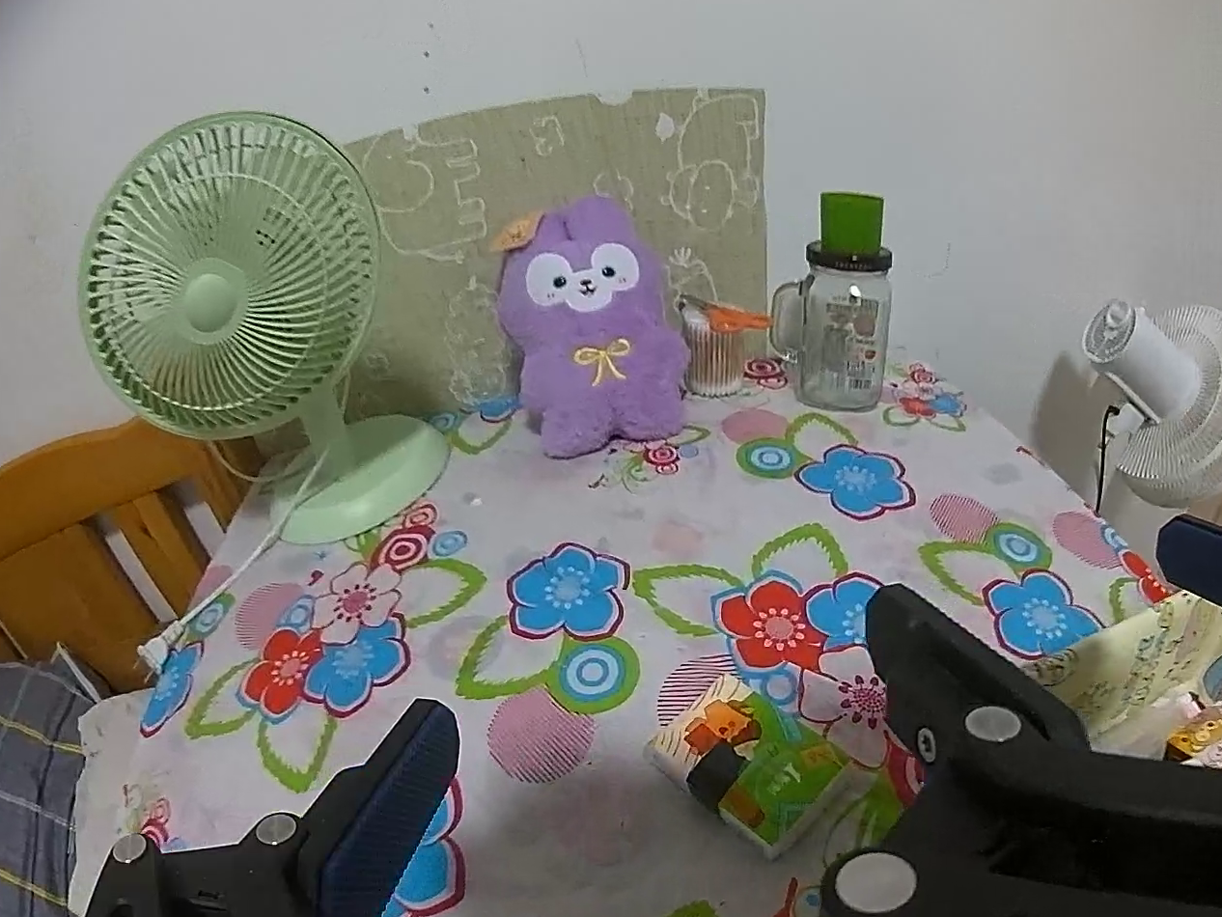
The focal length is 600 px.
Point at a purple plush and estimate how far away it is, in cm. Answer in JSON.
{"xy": [581, 298], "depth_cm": 42.8}
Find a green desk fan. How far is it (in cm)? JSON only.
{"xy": [227, 267], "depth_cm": 23.0}
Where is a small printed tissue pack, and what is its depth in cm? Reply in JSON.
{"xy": [747, 760], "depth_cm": 23.1}
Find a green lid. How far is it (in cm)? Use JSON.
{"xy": [849, 215], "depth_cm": 40.4}
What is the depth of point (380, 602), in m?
0.35
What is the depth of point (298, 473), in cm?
43.9
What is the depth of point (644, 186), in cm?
47.4
